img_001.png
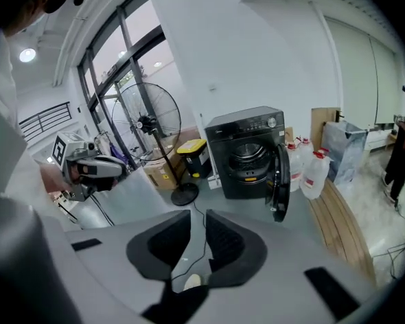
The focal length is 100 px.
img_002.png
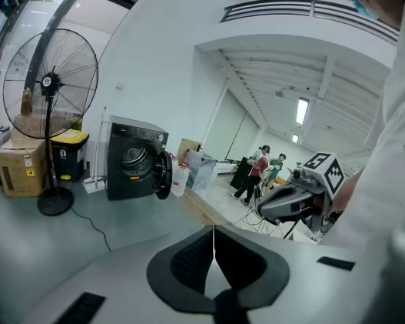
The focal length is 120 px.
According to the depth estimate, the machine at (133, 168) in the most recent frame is 4.2 feet from the camera.
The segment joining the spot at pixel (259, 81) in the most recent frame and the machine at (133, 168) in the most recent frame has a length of 10.0 feet.
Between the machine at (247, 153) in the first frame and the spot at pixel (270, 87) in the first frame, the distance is 3.2 feet.
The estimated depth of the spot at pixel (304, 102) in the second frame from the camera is 5.0 feet.
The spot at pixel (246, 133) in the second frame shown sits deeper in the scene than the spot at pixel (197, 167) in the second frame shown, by 7.5 feet.
